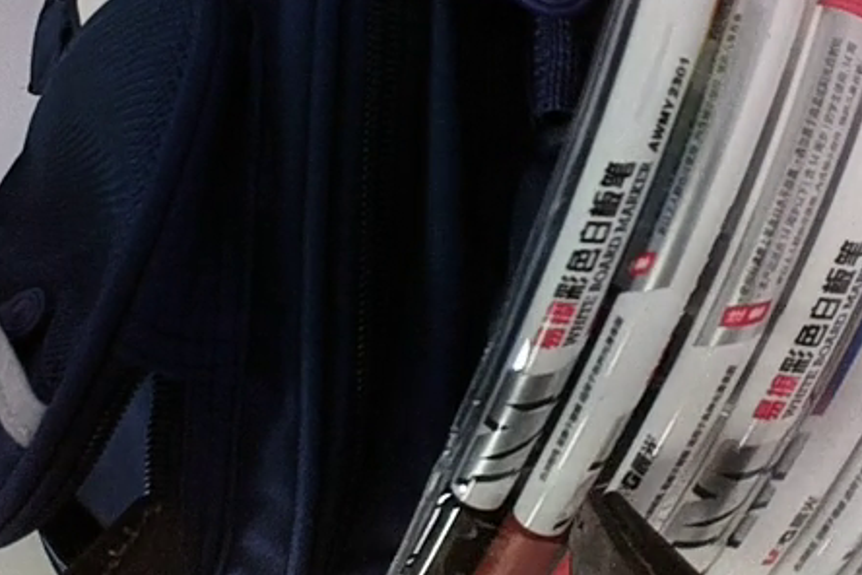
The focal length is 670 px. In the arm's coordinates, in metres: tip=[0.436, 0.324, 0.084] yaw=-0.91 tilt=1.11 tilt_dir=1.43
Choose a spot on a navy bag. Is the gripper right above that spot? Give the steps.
Navy bag: pixel (189, 360)
Where the gripper would land: (508, 502)
Gap right in the picture ≈ -0.042 m
Gap up in the picture ≈ 0.025 m
Picture right, in the arm's axes = (cos(yaw), sin(yaw)) = (cos(-0.91), sin(-0.91)) = (0.614, -0.790)
Picture up, in the arm's axes = (-sin(yaw), cos(yaw)) = (0.790, 0.614)
Move = gap right · picture right + gap up · picture up = -0.042 · (0.614, -0.790) + 0.025 · (0.790, 0.614) = (-0.006, 0.049) m
New position = tip + move = (0.436, 0.324) + (-0.006, 0.049) = (0.430, 0.373) m
Distance to move = √((-0.006)² + 0.049²) = 0.049 m
Lined up (within 0.02 m)? 0.049 ≥ 0.02, so no
